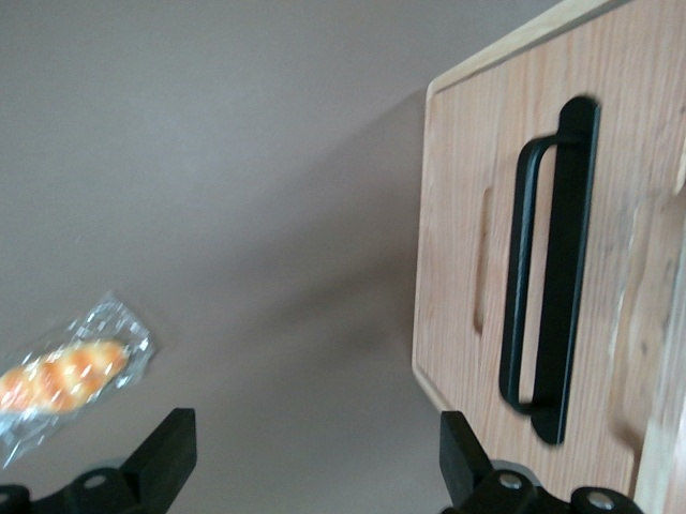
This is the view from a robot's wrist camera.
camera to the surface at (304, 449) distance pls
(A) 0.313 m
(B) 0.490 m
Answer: B
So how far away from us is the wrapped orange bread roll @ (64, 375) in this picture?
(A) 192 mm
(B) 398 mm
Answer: B
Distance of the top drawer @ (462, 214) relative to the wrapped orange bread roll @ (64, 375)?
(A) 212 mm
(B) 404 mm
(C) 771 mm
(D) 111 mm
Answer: B
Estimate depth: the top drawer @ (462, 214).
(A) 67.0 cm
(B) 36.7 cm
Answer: B
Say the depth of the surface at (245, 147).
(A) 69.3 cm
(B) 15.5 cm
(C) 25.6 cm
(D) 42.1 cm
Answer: D
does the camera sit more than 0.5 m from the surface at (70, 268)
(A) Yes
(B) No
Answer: B
